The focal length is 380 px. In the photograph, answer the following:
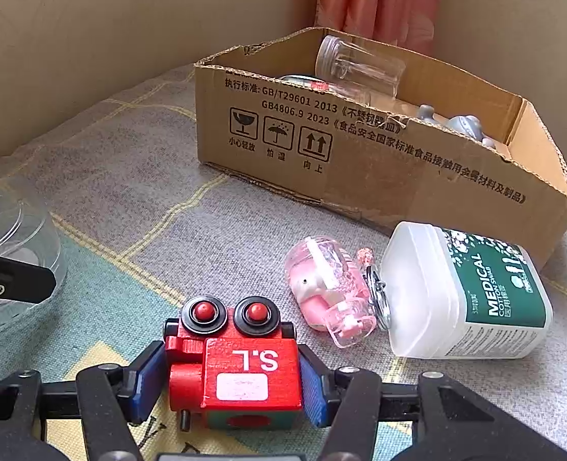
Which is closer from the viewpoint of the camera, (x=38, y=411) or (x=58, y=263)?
(x=38, y=411)

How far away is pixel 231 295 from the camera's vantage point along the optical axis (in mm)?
187

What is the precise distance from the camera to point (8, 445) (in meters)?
0.045

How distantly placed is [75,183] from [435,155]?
0.762 ft

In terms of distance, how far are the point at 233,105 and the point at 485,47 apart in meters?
1.207

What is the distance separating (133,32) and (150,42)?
0.031 meters

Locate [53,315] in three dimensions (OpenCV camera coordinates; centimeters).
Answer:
(-11.3, 4.1, 16.0)

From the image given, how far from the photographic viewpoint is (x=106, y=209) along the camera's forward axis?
0.731 ft

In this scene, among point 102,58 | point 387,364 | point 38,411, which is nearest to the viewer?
point 38,411

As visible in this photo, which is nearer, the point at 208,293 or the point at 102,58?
the point at 208,293

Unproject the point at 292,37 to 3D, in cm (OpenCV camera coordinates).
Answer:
(1.4, -18.6, 33.4)

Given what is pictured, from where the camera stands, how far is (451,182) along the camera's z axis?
0.198 metres

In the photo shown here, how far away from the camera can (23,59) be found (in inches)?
10.03

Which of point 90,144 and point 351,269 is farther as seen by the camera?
point 90,144

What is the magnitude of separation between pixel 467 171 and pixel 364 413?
0.161 meters

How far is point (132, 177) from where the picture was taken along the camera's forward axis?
0.247 metres

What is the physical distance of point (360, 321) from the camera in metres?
0.161

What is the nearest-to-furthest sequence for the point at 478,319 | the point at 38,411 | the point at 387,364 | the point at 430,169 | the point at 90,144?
the point at 38,411 → the point at 478,319 → the point at 387,364 → the point at 430,169 → the point at 90,144

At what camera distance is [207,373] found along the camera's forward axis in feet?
0.370

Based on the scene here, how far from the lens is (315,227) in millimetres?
235

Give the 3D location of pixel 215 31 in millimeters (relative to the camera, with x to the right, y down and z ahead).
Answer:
(-87, -285, 484)

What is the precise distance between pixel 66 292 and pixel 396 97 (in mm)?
386

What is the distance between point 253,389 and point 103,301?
0.102 metres
